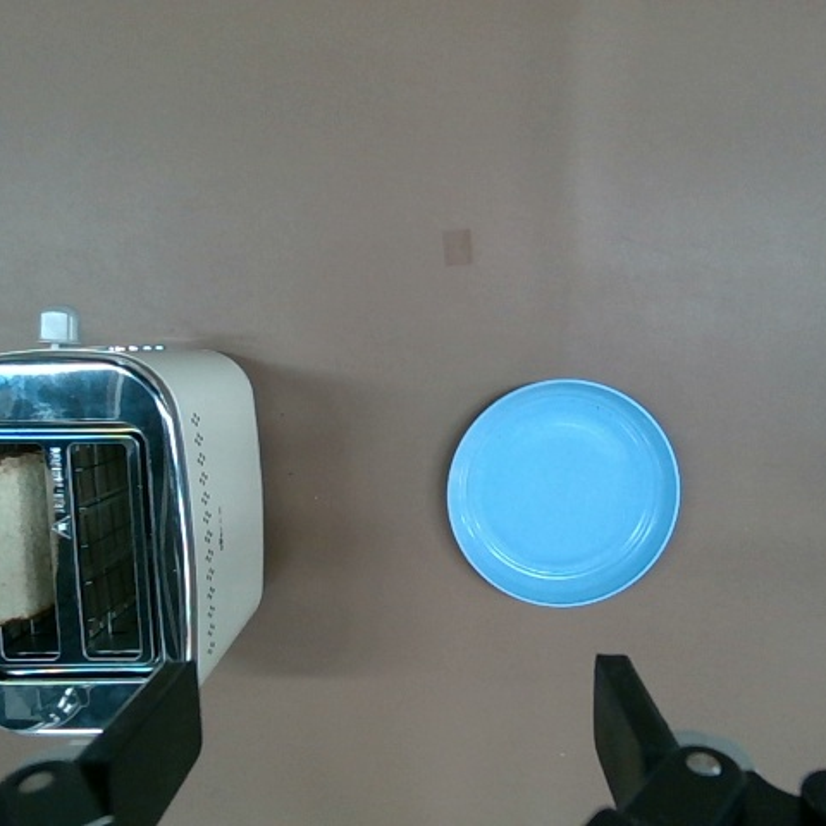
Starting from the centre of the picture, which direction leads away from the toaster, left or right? right
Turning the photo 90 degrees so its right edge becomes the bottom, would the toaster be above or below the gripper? above
